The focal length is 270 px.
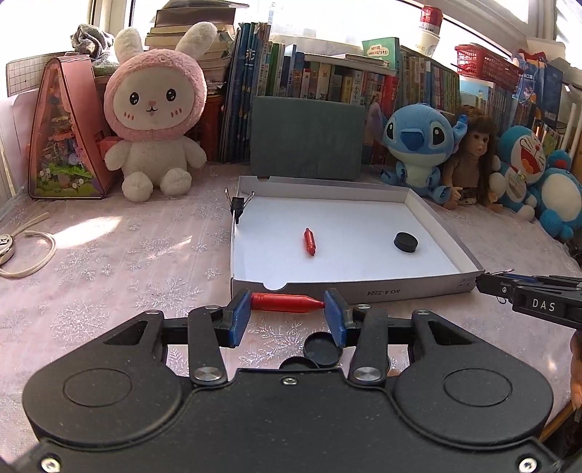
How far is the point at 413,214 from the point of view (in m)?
0.437

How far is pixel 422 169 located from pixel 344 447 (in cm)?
54.0

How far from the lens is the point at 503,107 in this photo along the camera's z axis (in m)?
0.545

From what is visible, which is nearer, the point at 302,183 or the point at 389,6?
the point at 302,183

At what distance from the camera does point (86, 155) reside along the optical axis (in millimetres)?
329

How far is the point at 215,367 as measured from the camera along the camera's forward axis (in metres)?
0.063

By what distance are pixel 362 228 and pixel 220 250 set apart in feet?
0.659

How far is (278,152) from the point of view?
480mm

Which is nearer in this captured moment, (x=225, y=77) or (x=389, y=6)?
(x=225, y=77)

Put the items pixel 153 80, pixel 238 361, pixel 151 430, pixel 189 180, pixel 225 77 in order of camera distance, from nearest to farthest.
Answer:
1. pixel 151 430
2. pixel 238 361
3. pixel 153 80
4. pixel 189 180
5. pixel 225 77

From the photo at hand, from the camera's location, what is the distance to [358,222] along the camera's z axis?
0.391 metres

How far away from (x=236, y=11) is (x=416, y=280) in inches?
21.87

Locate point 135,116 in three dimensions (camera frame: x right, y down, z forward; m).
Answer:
(-0.223, -0.163, 0.322)

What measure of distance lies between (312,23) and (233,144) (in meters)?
0.443

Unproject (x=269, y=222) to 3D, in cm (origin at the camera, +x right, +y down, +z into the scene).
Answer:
(-2.6, -1.0, 36.4)

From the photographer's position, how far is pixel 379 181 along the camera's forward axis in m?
0.540

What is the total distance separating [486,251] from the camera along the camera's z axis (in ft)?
1.241

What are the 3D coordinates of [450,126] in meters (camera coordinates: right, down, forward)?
(0.315, -0.201, 0.437)

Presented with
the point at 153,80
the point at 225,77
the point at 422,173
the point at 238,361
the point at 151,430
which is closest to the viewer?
the point at 151,430

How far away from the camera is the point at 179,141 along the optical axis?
404mm

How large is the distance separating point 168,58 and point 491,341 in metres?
0.555

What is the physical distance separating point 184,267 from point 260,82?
38.5 cm

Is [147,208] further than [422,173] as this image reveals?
No
